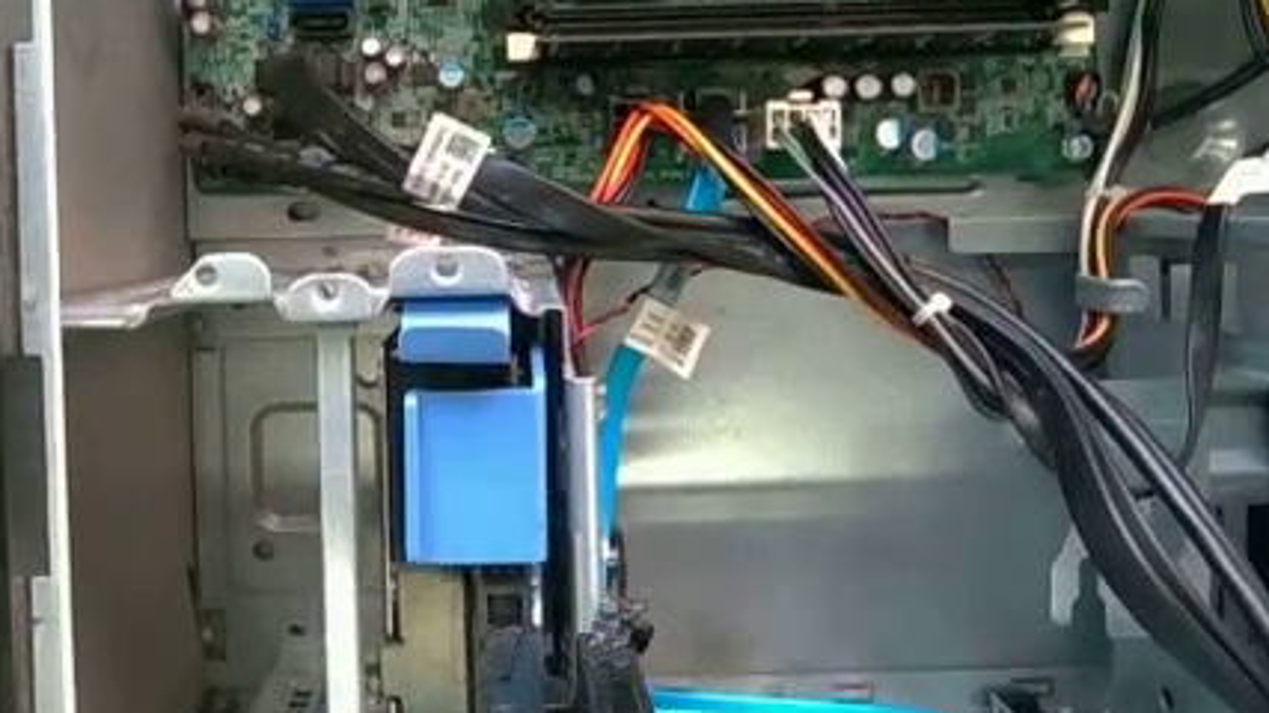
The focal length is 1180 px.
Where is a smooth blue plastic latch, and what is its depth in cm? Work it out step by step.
Pixel: (471, 441)
Opposite edges: (474, 390), (474, 565)
Size in the image = 565 - 390 = 175 px
Actual size ≈ 2.6 cm
Distance from the camera = focal length · actual size / size in the image = 1180 · 2.6 / 175 = 17.5 cm
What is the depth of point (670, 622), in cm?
33.4
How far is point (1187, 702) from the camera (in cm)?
28.6
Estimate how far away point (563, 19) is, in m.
0.306
